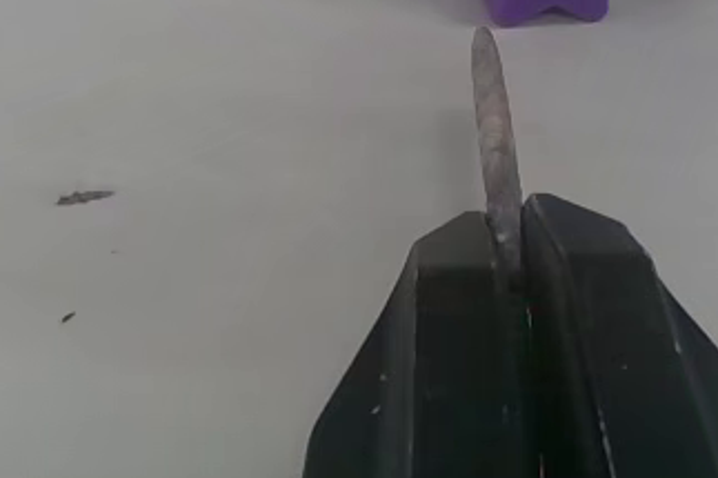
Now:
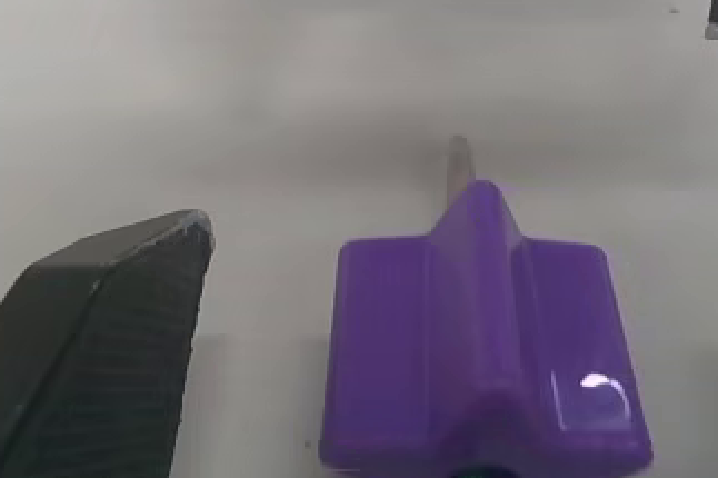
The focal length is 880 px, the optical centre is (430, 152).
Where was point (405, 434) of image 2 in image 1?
moved
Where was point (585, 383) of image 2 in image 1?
moved
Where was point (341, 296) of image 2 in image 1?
moved
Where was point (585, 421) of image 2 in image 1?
moved
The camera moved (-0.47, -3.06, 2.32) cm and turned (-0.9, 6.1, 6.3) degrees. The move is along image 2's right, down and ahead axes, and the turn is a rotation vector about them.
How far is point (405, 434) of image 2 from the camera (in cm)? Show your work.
Match in image 1: it moved, so can't triangulate
Depth by eye ≈ 8.6 cm
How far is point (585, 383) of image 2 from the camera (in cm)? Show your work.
Match in image 1: it moved, so can't triangulate
Depth by eye ≈ 9.1 cm
